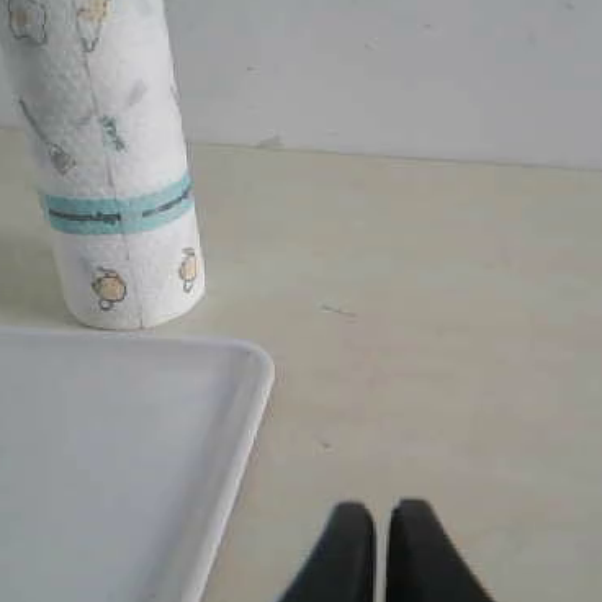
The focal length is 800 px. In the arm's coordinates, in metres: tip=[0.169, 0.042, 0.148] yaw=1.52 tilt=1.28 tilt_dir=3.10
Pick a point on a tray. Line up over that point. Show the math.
Tray: pixel (220, 429)
Going straight down, the gripper lands: below the picture
Error right in the picture ≈ -0.085 m
Error up in the picture ≈ 0.215 m
Picture right, in the arm's axes = (cos(yaw), sin(yaw)) = (cos(1.52), sin(1.52)) = (0.051, 0.999)
Picture up, in the arm's axes = (-sin(yaw), cos(yaw)) = (-0.999, 0.051)
Move = error right * picture right + error up * picture up = -0.085 * (0.051, 0.999) + 0.215 * (-0.999, 0.051) = (-0.219, -0.074) m
Goal = tip + move = (0.169, 0.042) + (-0.219, -0.074) = (-0.050, -0.032) m
Length of the move = sqrt((-0.219)^2 + (-0.074)^2) = 0.231 m
Lined up to begin with (within 0.02 m)? 0.231 >= 0.02, so no
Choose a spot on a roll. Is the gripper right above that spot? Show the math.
Roll: pixel (103, 166)
Going straight down, the gripper lands: below the picture
Error right in the picture ≈ -0.145 m
Error up in the picture ≈ 0.310 m
Picture right, in the arm's axes = (cos(yaw), sin(yaw)) = (cos(1.52), sin(1.52)) = (0.051, 0.999)
Picture up, in the arm's axes = (-sin(yaw), cos(yaw)) = (-0.999, 0.051)
Move = error right * picture right + error up * picture up = -0.145 * (0.051, 0.999) + 0.310 * (-0.999, 0.051) = (-0.317, -0.129) m
Goal = tip + move = (0.169, 0.042) + (-0.317, -0.129) = (-0.148, -0.087) m
Length of the move = sqrt((-0.317)^2 + (-0.129)^2) = 0.342 m
Lined up (within 0.02 m)? 0.342 >= 0.02, so no
